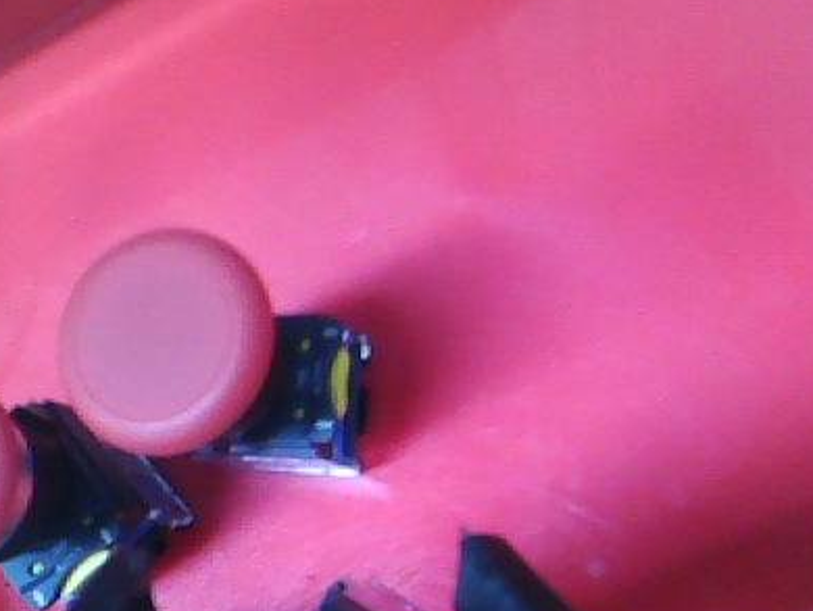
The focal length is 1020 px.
Someone facing the camera is told to glance toward the red button at [167, 334]. With 12 o'clock straight ahead, should they glance nearer 3 o'clock or 9 o'clock?
Answer: 3 o'clock
The red button at [167, 334] would fall on which page of a book spread, left or right, if the image is printed mirrored?
Answer: right
Scanning this image left to right, as in English, would you reach the red tray at [611, 138] after or before the centre?
Answer: after
